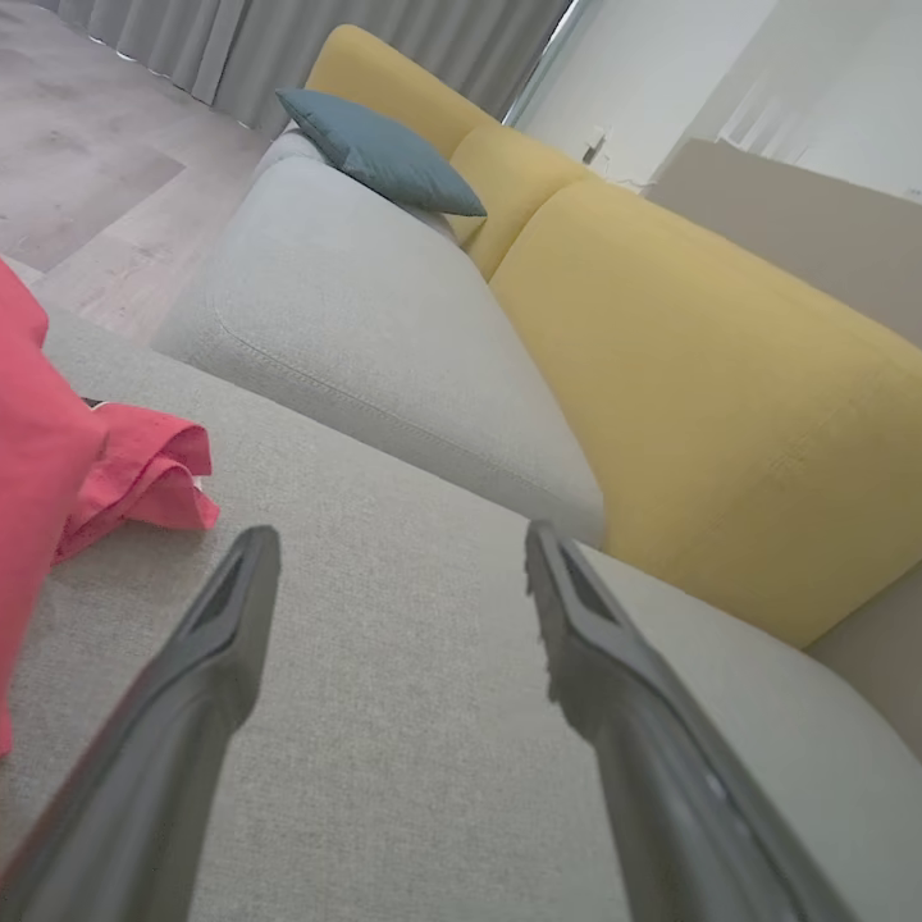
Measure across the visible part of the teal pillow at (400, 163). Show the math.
True size ~ 65.9 cm
Edge pixels: (277, 92), (486, 214)
Apparent size = sqrt((486 - 277)**2 + (214 - 92)**2) = 242 px
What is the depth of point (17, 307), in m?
0.19
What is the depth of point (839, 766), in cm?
47.9
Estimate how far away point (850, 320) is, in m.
0.72
